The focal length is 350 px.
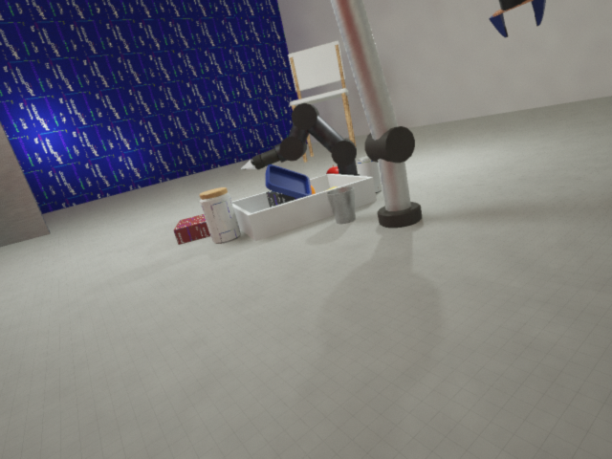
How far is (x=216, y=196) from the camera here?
0.97 metres

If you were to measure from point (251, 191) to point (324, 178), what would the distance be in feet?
2.14

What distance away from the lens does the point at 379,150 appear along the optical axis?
0.77m

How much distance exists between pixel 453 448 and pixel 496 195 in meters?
0.74

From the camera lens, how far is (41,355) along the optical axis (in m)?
0.59

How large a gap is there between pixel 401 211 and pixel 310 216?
0.29m

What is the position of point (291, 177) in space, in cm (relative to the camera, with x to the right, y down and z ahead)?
(-4.8, -17.0, 113.8)

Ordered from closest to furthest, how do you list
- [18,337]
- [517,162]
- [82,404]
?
[82,404] → [18,337] → [517,162]

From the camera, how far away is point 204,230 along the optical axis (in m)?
1.11

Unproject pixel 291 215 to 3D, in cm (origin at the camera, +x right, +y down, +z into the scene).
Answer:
(-4.2, -3.9, 98.0)

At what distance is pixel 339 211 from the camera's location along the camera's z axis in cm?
91.2

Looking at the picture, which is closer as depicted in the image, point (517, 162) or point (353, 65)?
point (353, 65)

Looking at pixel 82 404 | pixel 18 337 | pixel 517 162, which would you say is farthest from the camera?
pixel 517 162

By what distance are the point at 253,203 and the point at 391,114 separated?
24.57 inches

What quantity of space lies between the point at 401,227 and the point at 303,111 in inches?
27.22

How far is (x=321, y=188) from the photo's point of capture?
132.2 cm

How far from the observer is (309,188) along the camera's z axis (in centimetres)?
109.3

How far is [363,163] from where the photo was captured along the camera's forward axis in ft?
3.79

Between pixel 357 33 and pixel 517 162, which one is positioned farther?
pixel 517 162

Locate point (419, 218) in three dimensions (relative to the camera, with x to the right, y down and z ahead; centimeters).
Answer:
(26.1, -2.5, 80.3)

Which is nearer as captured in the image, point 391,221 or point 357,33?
point 357,33

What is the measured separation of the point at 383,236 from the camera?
2.516ft

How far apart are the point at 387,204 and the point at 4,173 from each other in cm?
211.6
